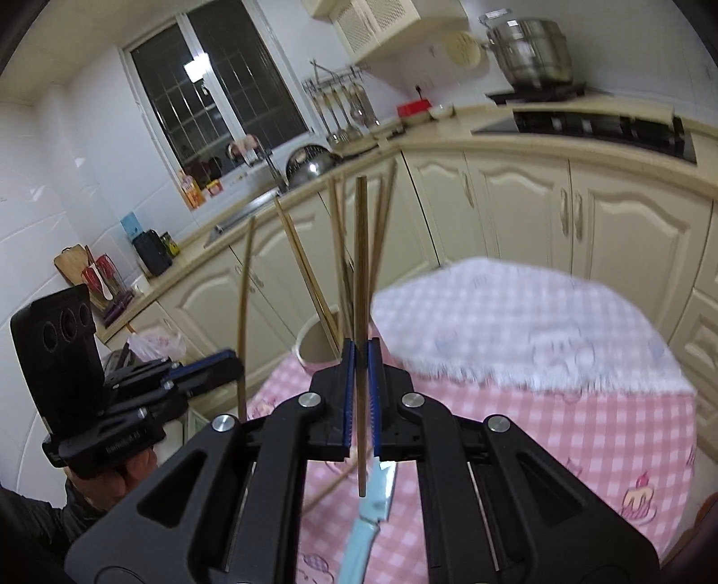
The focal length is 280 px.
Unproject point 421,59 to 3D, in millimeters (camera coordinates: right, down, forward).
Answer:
(369, -1340, 1291)

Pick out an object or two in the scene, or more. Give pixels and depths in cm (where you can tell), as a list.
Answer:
- cup [310,346]: 28.0 cm
- round table [584,427]
- hob [597,121]
- light blue knife [368,521]
- loose chopstick [333,486]: 22.7 cm

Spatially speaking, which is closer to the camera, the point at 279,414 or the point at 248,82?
the point at 279,414

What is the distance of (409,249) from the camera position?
1409 mm

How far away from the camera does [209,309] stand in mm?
1086

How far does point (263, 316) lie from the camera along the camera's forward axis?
121.1cm

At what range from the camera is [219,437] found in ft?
0.20

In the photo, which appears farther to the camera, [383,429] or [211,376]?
[211,376]

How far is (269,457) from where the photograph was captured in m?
0.06

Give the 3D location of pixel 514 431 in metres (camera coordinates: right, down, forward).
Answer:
(0.044, 0.045, 0.062)

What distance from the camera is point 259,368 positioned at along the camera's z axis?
1.31m

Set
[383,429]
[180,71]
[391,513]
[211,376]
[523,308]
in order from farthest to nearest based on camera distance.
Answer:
[180,71]
[523,308]
[391,513]
[211,376]
[383,429]

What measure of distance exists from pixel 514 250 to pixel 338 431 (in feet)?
3.30

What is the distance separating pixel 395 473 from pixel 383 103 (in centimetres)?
193.9

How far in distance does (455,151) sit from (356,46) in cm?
108.1

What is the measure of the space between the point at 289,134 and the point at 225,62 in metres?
0.69

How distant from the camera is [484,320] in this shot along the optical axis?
0.33 meters

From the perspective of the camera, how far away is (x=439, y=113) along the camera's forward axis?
1397 mm
